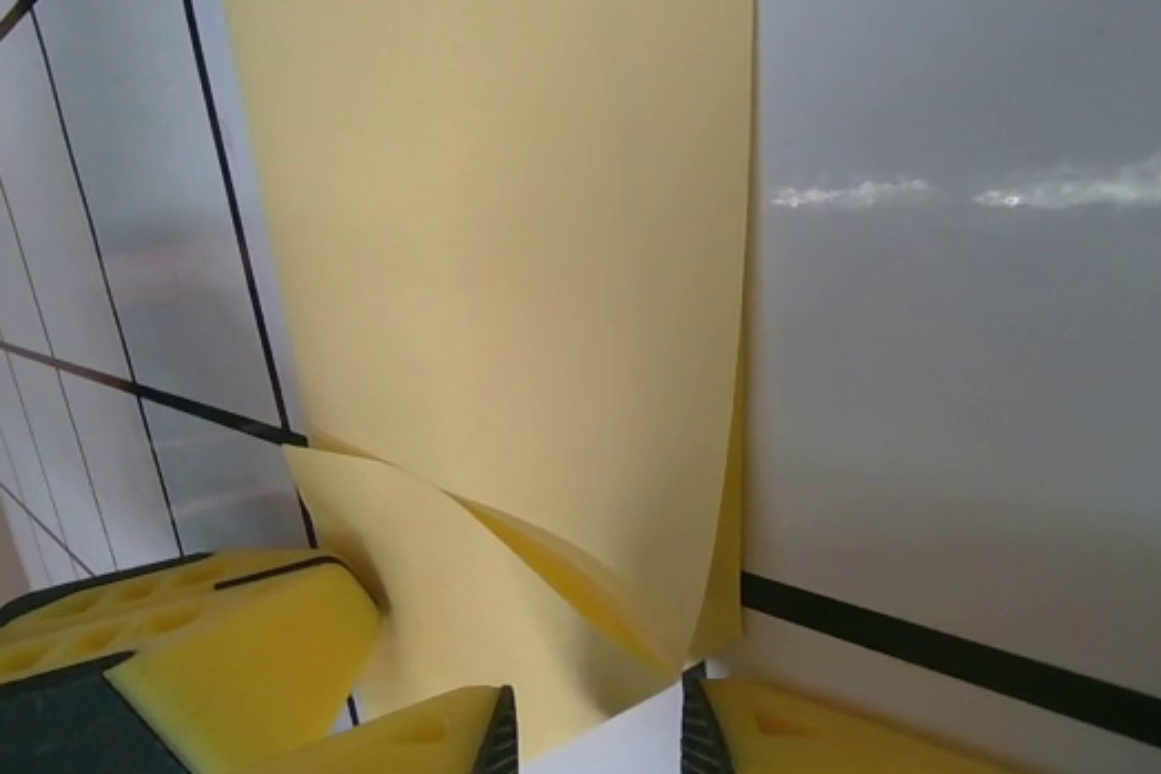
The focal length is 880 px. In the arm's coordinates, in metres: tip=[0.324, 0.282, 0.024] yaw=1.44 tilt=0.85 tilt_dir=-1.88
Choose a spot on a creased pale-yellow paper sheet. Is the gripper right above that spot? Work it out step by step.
Creased pale-yellow paper sheet: at (497, 52)
Where the gripper would land: (671, 683)
Gap right in the picture: about -0.023 m
Gap up in the picture: about 0.069 m
Picture right, in the arm's axes = (cos(yaw), sin(yaw)) = (cos(1.44), sin(1.44)) = (0.130, 0.991)
Picture up, in the arm's axes = (-sin(yaw), cos(yaw)) = (-0.991, 0.130)
Move = gap right * picture right + gap up * picture up = -0.023 * (0.130, 0.991) + 0.069 * (-0.991, 0.130) = (-0.071, -0.014) m
Target = tip + move = (0.324, 0.282) + (-0.071, -0.014) = (0.253, 0.268) m
Length of the move = sqrt((-0.071)^2 + (-0.014)^2) = 0.072 m
Lined up (within 0.02 m)? 0.072 >= 0.02, so no
